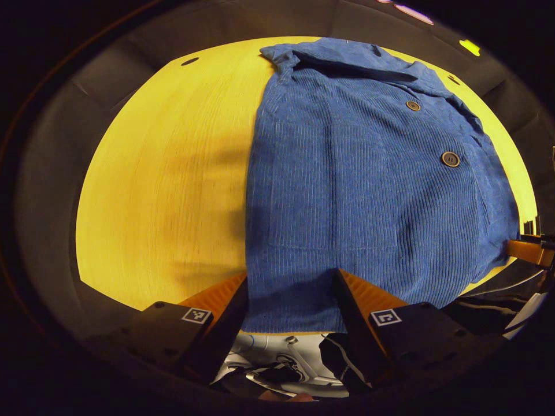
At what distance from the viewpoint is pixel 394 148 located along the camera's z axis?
165 mm

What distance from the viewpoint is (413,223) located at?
139 mm

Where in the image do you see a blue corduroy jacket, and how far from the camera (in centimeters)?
(364, 190), 15.7 centimeters

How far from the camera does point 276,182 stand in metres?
0.165

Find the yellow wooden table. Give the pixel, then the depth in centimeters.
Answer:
(167, 185), 19.0 centimeters

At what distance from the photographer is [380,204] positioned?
0.153 meters

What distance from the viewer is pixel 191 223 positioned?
0.175 metres

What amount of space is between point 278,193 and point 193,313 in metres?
0.125

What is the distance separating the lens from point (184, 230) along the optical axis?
174mm

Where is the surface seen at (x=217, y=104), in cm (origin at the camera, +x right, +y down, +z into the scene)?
(-9.2, -17.1, 22.1)

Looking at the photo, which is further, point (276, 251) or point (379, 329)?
point (276, 251)

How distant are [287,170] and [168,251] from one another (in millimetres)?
156

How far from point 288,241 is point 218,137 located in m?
0.158

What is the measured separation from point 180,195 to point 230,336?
16.3cm

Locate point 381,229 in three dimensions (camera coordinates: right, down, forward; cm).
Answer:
(9.3, 2.1, 14.7)

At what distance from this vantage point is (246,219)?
16.1 cm

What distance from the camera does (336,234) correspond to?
150mm

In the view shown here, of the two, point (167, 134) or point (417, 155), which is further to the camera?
point (167, 134)

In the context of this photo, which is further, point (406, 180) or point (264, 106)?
point (264, 106)
